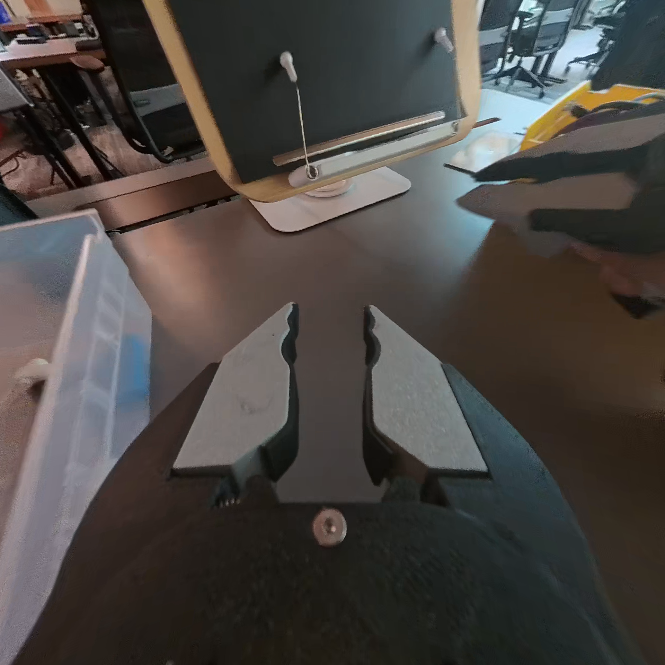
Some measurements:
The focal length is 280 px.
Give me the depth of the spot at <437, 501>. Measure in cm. ~6.0 cm
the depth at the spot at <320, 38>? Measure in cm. ~24.9 cm
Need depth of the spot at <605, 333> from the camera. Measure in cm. ~25.2 cm
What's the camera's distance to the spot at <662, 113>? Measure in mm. ~145 mm
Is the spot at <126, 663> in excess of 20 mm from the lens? yep
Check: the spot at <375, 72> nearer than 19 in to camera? yep
